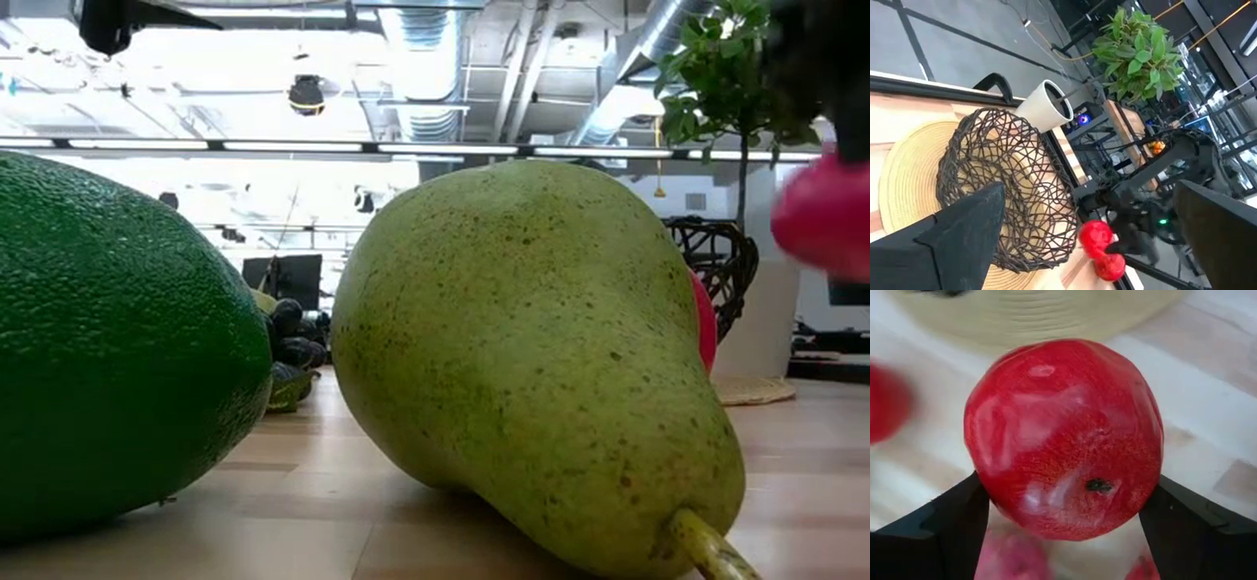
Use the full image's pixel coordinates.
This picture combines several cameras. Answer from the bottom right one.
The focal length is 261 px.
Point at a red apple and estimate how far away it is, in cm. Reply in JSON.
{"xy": [1064, 435], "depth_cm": 7.2}
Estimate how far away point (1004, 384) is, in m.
0.077
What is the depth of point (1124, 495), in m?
0.080
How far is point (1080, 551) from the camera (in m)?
0.272
